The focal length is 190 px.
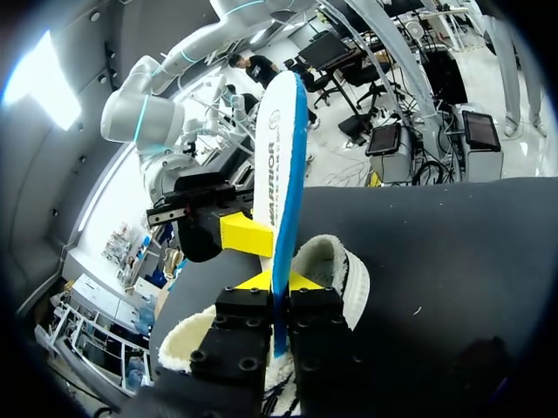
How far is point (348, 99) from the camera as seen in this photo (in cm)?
144.5

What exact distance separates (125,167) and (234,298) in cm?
528.7

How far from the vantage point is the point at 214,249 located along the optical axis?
0.21m

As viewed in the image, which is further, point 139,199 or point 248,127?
point 139,199

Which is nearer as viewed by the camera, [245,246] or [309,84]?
[245,246]

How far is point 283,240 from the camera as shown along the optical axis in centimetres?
8.8

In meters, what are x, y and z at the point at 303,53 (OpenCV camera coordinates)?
(0.191, -1.252, 1.135)

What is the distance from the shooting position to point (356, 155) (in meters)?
1.54

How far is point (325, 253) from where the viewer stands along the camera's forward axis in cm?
17.0

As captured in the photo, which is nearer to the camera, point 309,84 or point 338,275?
point 338,275

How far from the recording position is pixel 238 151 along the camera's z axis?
1.28 meters

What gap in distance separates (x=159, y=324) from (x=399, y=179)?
127.4cm

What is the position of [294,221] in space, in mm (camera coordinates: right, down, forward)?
(6, 8, 88)

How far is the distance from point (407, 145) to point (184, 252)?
103.5 centimetres

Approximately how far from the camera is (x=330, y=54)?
1.06 metres

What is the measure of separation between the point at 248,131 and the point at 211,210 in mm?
1799

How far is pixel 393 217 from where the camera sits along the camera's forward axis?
17.3 cm

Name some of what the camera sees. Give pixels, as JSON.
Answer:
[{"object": "insole", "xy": [277, 174]}]
